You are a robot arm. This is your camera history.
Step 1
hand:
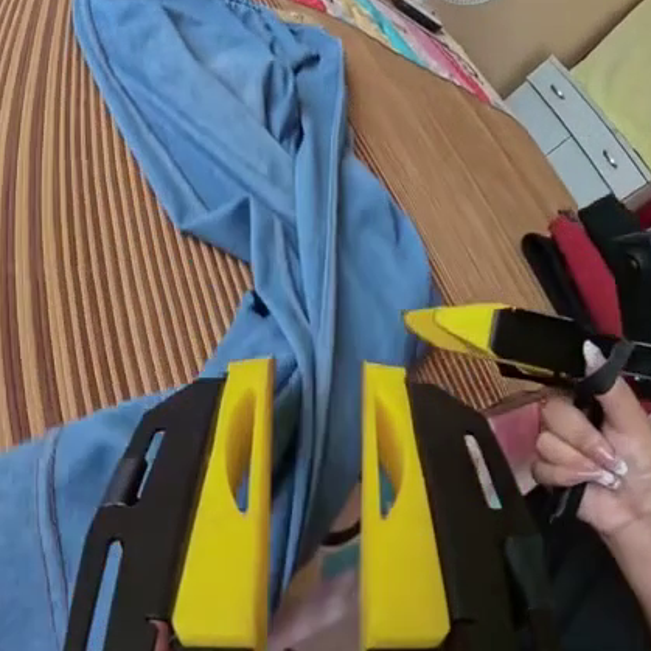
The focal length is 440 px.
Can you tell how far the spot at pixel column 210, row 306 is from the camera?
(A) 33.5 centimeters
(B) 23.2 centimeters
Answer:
A
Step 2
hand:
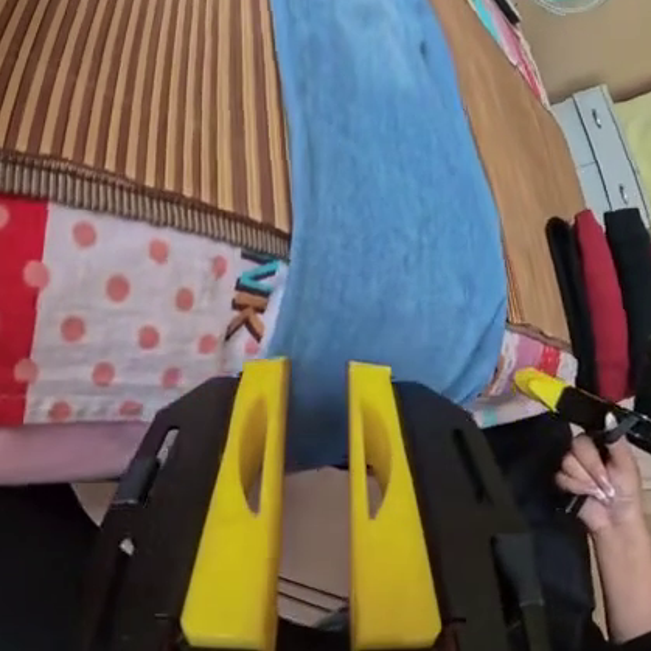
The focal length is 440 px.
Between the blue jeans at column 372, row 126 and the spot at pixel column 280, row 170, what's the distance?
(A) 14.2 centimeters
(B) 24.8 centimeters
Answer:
A
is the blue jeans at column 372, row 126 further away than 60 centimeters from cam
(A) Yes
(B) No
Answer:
B
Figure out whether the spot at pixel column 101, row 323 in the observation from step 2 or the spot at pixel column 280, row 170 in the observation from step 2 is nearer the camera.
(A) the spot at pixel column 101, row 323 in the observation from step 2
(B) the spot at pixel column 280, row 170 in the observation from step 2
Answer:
A
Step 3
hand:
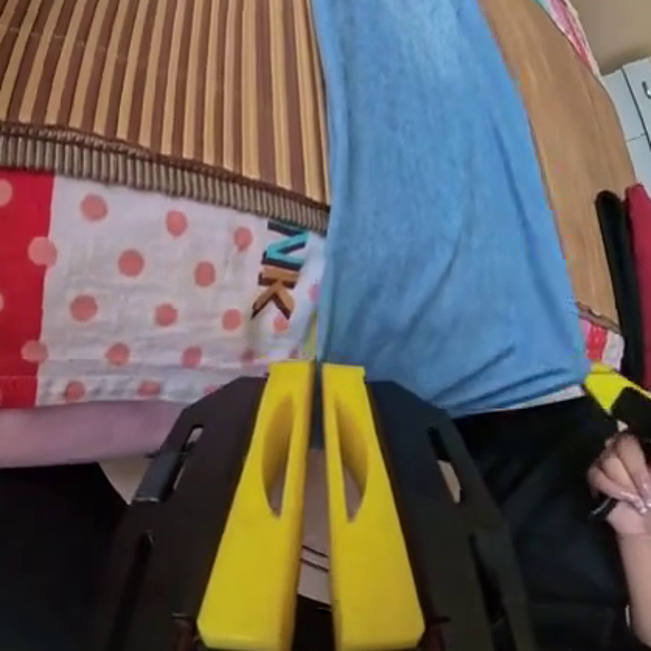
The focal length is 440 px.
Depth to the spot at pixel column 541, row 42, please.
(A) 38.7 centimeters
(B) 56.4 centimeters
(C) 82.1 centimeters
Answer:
C
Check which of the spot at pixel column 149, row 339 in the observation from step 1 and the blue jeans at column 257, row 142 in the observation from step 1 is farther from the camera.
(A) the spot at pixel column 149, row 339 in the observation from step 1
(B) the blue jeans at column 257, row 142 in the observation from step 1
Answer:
B
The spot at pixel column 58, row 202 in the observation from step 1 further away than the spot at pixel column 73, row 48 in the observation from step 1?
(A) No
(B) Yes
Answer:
A
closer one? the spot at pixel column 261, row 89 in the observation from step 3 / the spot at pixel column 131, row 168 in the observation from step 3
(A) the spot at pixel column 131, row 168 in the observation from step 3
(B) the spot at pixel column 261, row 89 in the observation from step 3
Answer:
A
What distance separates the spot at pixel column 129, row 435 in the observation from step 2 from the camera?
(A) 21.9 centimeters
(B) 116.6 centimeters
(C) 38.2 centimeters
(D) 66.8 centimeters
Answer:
A
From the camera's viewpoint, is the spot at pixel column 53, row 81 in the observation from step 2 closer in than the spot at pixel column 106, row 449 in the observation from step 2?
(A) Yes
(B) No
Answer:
A
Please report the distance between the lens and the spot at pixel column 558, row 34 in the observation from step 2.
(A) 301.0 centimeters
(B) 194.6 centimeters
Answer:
B
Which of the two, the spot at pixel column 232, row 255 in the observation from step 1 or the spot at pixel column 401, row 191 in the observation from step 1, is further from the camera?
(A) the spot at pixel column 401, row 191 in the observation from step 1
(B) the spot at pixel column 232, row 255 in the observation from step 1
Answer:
A
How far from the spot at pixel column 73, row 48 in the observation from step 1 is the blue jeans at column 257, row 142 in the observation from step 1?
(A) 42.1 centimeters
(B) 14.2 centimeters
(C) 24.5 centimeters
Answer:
C
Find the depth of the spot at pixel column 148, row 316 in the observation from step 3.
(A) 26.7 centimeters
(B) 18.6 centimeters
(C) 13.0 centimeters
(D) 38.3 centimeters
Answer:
B
